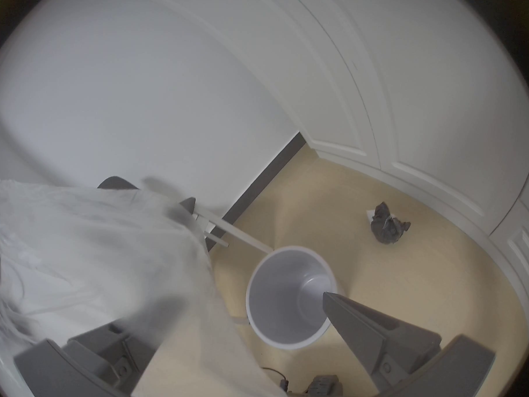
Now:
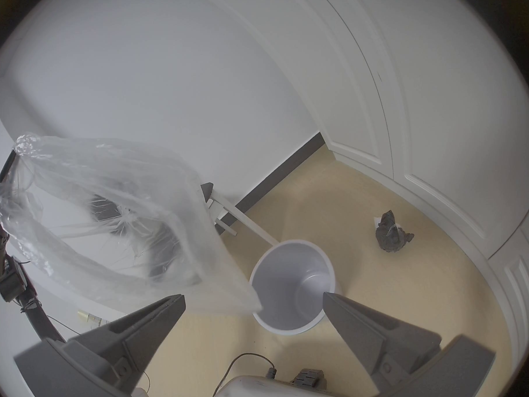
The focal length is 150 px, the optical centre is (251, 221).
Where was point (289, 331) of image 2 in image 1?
[297, 344]
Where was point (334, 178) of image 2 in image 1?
[320, 176]
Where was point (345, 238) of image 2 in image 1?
[340, 236]
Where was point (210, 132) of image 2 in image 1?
[189, 145]
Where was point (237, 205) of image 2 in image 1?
[224, 217]
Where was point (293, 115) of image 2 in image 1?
[271, 118]
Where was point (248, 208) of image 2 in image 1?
[236, 218]
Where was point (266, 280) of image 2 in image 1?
[264, 292]
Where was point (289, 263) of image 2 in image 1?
[286, 270]
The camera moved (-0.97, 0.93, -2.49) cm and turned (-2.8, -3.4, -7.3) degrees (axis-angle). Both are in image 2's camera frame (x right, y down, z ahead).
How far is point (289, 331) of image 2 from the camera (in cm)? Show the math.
Match in image 1: (297, 344)
Lens distortion: too large to triangulate
Estimated depth ≈ 26.2 cm
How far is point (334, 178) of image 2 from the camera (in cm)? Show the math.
Match in image 1: (320, 176)
Lens distortion: too large to triangulate
Estimated depth ≈ 68.8 cm
